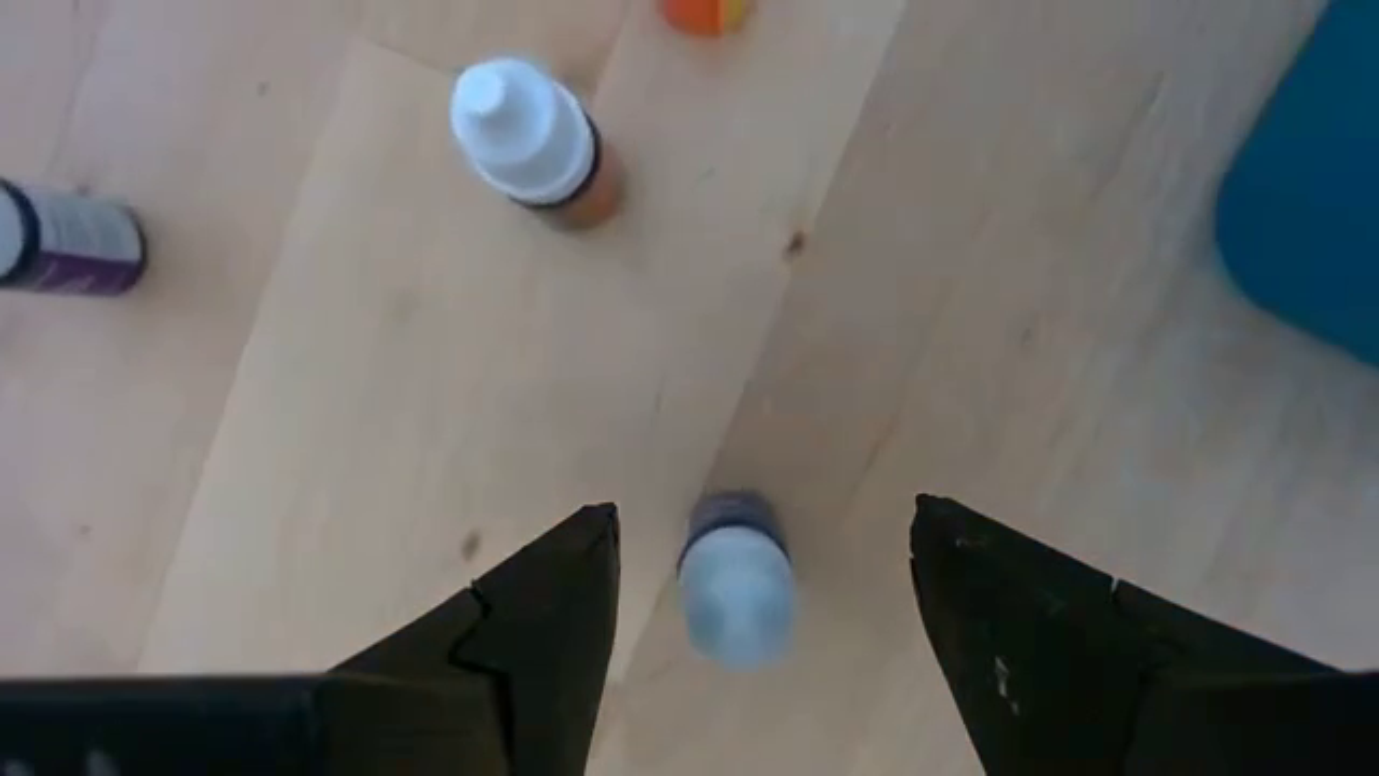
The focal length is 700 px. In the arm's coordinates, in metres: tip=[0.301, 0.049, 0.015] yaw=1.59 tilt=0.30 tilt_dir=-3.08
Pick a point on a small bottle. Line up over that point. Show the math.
Small bottle: at (533, 147)
Spot straight below the gripper: (760, 516)
Gap right in the picture ≈ -0.031 m
Gap up in the picture ≈ 0.053 m
Picture right, in the arm's axes = (cos(yaw), sin(yaw)) = (cos(1.59), sin(1.59)) = (-0.019, 1.000)
Picture up, in the arm's axes = (-sin(yaw), cos(yaw)) = (-1.000, -0.019)
Move = gap right · picture right + gap up · picture up = -0.031 · (-0.019, 1.000) + 0.053 · (-1.000, -0.019) = (-0.052, -0.032) m
Goal = tip + move = (0.301, 0.049) + (-0.052, -0.032) = (0.249, 0.017) m
Length of the move = √((-0.052)² + (-0.032)²) = 0.061 m
Lined up already (within 0.02 m)? 0.061 ≥ 0.02, so no
